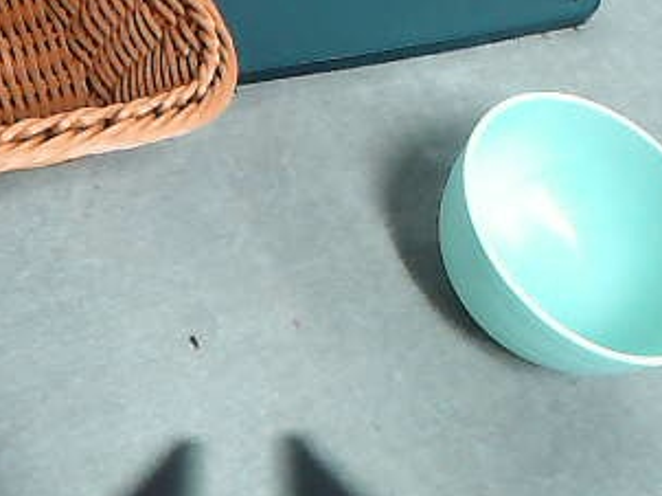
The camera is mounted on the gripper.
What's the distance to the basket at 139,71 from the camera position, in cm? 36.7
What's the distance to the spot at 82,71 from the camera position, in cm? 38.6
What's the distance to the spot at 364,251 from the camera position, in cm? 41.6
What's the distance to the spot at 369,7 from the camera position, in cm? 48.1
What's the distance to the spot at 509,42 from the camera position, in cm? 51.9
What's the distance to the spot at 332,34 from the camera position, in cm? 46.2
